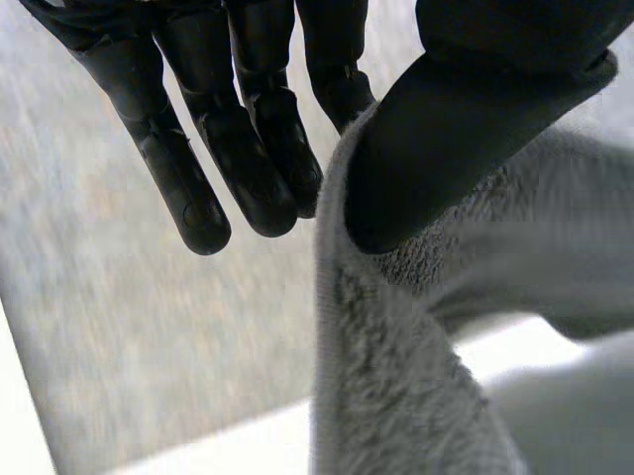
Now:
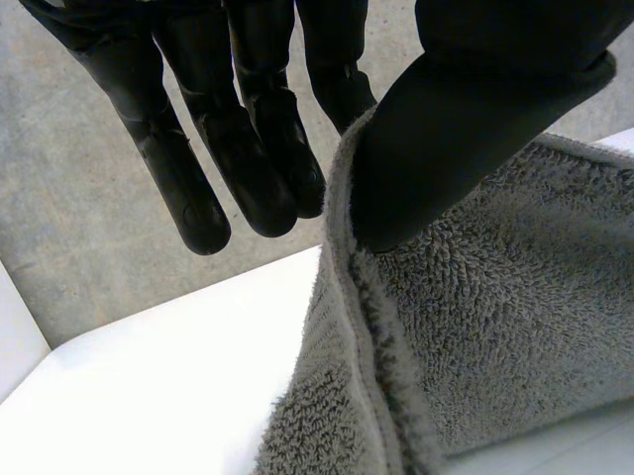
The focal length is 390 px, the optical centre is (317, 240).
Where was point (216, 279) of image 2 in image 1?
[250, 419]
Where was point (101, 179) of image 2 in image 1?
[143, 310]
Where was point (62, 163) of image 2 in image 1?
[107, 294]
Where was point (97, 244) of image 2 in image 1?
[130, 378]
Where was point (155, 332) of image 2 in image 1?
out of view
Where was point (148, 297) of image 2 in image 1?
[176, 437]
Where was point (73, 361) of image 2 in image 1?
out of view
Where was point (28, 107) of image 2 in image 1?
[84, 240]
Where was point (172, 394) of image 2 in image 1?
out of view
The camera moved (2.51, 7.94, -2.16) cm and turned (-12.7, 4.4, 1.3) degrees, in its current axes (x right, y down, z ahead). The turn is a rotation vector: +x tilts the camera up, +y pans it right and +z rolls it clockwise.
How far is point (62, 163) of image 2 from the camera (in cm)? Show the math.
In image 1: (107, 294)
Lens distortion: small
With the camera's turn undone = (107, 294) rotated by (12.7, -4.4, -1.3) degrees = (69, 213)
Parallax in y = 213 − 163 = 50 px
Pixels from centre = 213 − 240 = -27 px
Depth = (focal length × move down − pixels from centre × move ahead) / parallax = (390 × 7.94 − (-27) × (-2.16)) / 50 = (3096.6 − 58.32) / 50 = 3038.28 / 50 = 60.8 cm
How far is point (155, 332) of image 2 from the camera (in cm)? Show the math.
In image 1: out of view, so can't triangulate
Depth ≈ 53.8 cm
